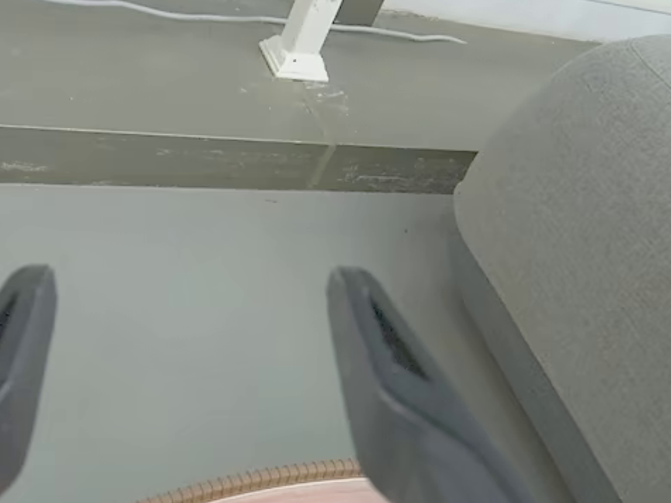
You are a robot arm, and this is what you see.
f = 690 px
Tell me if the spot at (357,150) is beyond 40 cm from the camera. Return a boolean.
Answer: true
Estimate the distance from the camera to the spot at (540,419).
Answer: 63.6 cm
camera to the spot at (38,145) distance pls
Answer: 61.4 cm
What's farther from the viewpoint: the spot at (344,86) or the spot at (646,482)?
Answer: the spot at (344,86)
